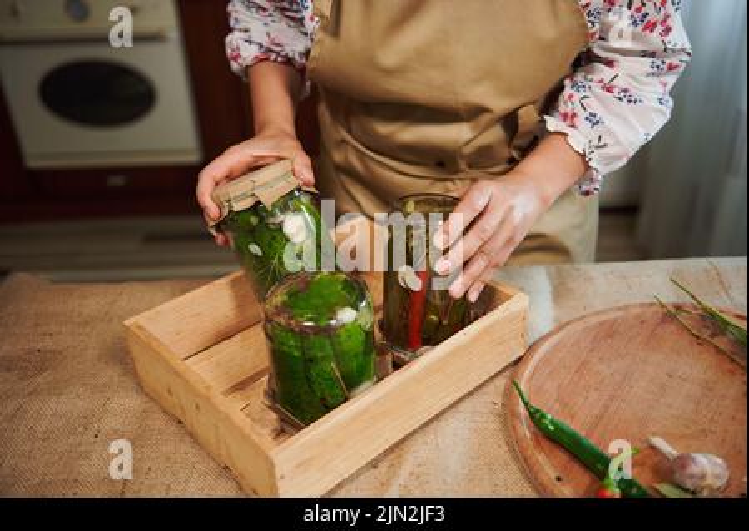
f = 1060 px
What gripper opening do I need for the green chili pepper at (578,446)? 1.7cm
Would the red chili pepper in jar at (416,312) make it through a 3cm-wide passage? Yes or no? yes
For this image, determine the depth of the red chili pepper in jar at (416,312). 101.9cm
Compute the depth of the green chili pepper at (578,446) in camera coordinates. 90.8cm
